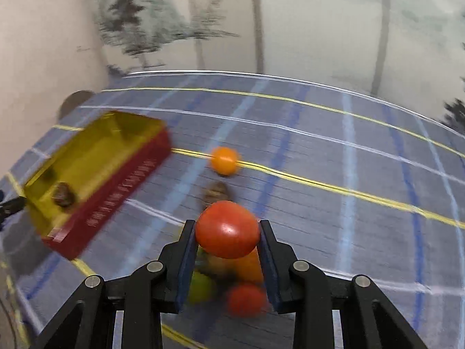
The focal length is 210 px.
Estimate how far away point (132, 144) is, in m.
0.346
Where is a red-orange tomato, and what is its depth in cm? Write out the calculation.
Position in the image: (227, 229)
Edge pixels: (199, 217), (256, 245)
Size in the image = √((256 − 199)² + (245 − 217)²) = 64 px
Real size ≈ 3.3 cm
Distance from the camera = focal length × real size / size in the image = 210 × 3.3 / 64 = 10.8 cm
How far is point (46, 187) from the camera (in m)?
0.265
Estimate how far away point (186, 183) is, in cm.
27.1
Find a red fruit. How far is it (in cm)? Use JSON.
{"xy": [247, 300], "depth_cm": 14.2}
